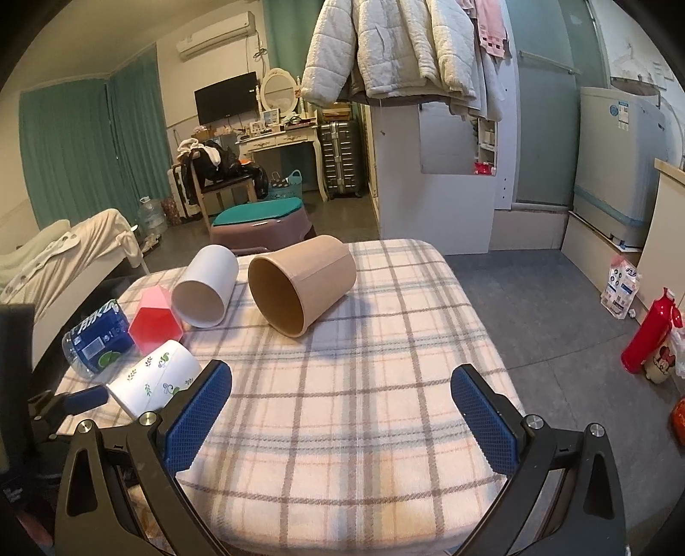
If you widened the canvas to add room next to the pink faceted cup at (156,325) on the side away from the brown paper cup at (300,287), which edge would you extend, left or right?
Left.
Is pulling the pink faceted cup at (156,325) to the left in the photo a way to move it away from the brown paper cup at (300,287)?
Yes.
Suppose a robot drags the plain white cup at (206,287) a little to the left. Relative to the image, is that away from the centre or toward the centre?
Away from the centre.
